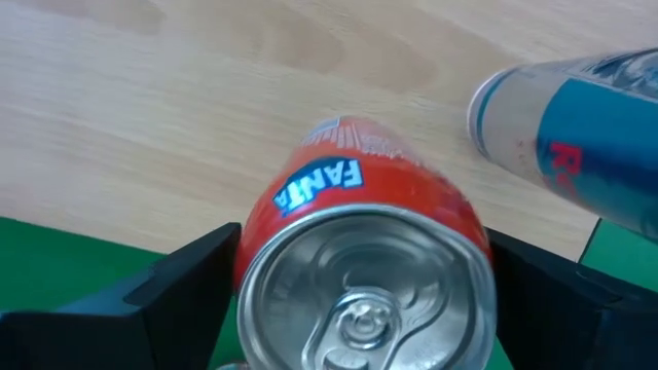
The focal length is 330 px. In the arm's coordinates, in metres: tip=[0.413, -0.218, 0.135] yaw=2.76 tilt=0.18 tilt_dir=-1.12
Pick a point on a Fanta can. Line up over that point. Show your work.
Fanta can: at (362, 247)
Where the gripper would land: (359, 241)
Error right in the image ≈ 0.002 m
Error up in the image ≈ 0.015 m
Image right, in the arm's axes = (cos(yaw), sin(yaw)) = (cos(2.76), sin(2.76)) = (-0.928, 0.372)
Image up, in the arm's axes = (-sin(yaw), cos(yaw)) = (-0.372, -0.928)
Move = error right × image right + error up × image up = 0.002 × (-0.928, 0.372) + 0.015 × (-0.372, -0.928) = (-0.007, -0.013) m
Goal = tip + move = (0.413, -0.218) + (-0.007, -0.013) = (0.406, -0.231) m
Length of the move = √((-0.007)² + (-0.013)²) = 0.015 m
Lined up to begin with (within 0.02 m)? 0.015 < 0.02, so yes
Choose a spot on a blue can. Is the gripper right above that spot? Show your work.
Blue can: at (576, 122)
Where the gripper would land: (359, 241)
Error right in the image ≈ 0.062 m
Error up in the image ≈ 0.039 m
Image right, in the arm's axes = (cos(yaw), sin(yaw)) = (cos(2.76), sin(2.76)) = (-0.928, 0.372)
Image up, in the arm's axes = (-sin(yaw), cos(yaw)) = (-0.372, -0.928)
Move = error right × image right + error up × image up = 0.062 × (-0.928, 0.372) + 0.039 × (-0.372, -0.928) = (-0.072, -0.013) m
Goal = tip + move = (0.413, -0.218) + (-0.072, -0.013) = (0.341, -0.231) m
Length of the move = √((-0.072)² + (-0.013)²) = 0.073 m
Lined up (within 0.02 m)? 0.073 ≥ 0.02, so no
